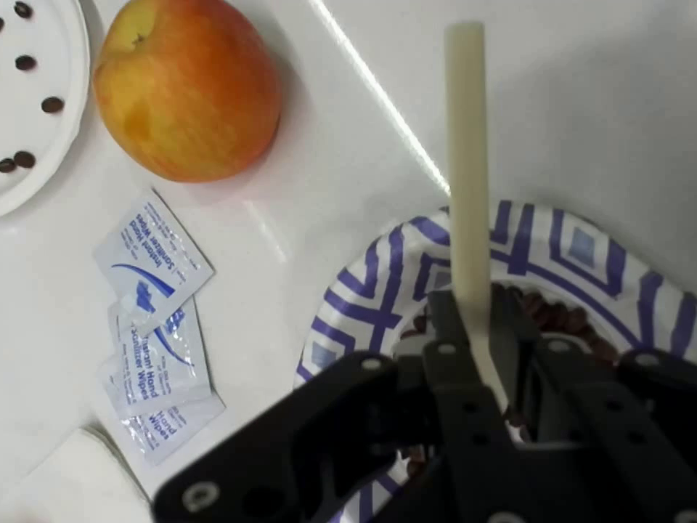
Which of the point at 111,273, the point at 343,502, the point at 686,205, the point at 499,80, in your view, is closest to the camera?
the point at 343,502

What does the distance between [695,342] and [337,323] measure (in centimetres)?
12.4

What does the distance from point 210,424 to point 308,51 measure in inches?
7.29

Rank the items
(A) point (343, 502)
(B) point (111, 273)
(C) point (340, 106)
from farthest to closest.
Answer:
(B) point (111, 273)
(C) point (340, 106)
(A) point (343, 502)

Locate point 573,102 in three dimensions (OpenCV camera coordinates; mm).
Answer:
(90, -64, 210)

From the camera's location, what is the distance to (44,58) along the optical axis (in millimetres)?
309

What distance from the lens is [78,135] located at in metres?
0.30

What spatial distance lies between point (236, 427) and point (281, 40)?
0.19m

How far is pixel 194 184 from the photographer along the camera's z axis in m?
0.27

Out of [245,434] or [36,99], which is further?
[36,99]

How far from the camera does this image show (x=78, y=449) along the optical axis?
286 mm

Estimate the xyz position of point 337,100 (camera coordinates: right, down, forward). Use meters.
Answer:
(-0.005, -0.074, 0.247)

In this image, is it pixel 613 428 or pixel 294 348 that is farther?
pixel 294 348

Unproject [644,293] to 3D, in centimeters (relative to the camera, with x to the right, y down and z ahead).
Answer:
(9.8, 1.1, 17.1)

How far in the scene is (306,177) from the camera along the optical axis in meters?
0.25

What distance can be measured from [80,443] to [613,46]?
313 mm

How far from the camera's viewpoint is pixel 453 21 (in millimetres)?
229

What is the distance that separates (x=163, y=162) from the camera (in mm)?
224

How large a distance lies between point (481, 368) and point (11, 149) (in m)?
0.30

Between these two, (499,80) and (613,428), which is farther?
(499,80)

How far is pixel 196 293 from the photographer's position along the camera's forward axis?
271 millimetres

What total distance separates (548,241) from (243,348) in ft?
0.49

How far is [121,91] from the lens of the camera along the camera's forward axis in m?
0.21
